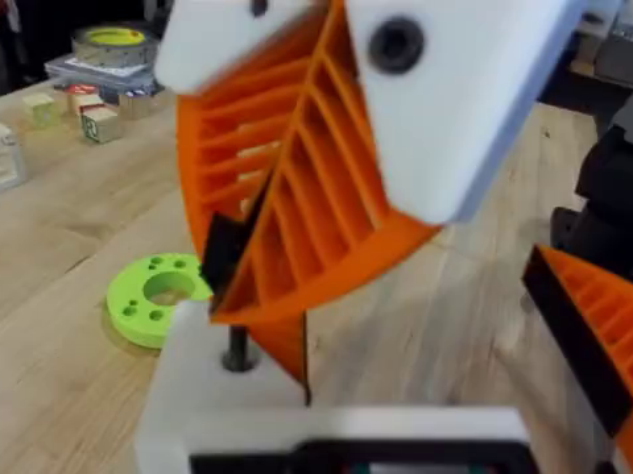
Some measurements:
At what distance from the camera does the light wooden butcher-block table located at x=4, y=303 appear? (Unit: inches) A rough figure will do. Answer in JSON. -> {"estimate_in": 14}
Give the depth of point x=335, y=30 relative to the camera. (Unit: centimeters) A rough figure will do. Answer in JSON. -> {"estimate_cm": 12}
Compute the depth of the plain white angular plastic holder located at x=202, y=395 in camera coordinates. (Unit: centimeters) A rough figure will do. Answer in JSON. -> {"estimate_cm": 12}
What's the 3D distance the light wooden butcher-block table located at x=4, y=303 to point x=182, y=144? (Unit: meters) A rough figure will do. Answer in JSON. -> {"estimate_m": 0.29}
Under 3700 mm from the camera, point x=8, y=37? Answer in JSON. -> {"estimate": true}
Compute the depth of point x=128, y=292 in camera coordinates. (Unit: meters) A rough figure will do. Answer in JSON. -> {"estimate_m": 0.35}
